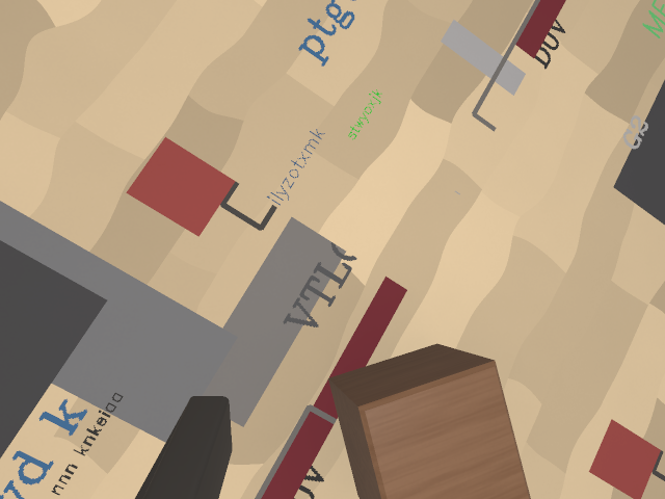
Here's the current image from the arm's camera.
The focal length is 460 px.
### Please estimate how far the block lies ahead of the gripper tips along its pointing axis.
1.7 cm.

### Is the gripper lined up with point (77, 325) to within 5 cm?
No.

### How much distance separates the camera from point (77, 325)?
13.2 cm.

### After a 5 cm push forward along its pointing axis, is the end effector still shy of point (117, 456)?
No.

